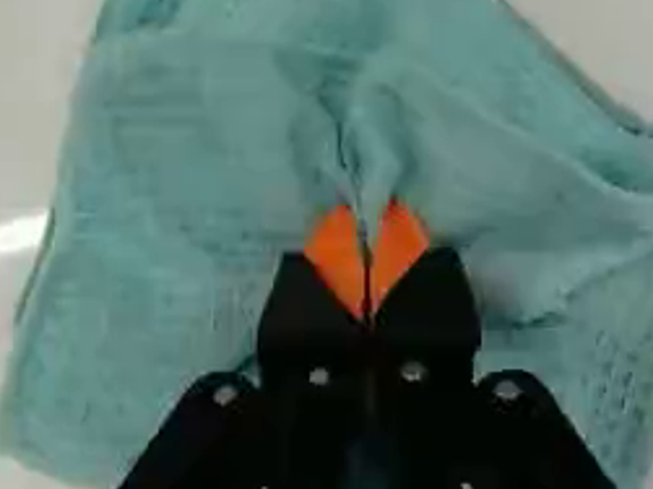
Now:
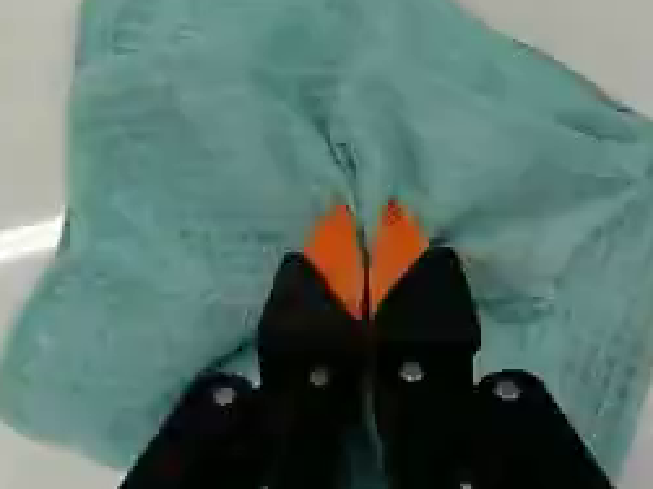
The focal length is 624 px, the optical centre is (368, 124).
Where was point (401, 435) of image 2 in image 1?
on the gripper
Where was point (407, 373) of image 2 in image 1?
on the gripper
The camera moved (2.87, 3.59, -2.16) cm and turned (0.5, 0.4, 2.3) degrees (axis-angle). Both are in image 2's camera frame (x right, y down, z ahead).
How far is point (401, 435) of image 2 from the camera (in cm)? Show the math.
Same point in image 1: it moves with the camera, so can't triangulate
Estimated depth ≈ 11.5 cm
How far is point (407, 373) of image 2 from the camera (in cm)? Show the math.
Same point in image 1: it moves with the camera, so can't triangulate
Estimated depth ≈ 13.0 cm
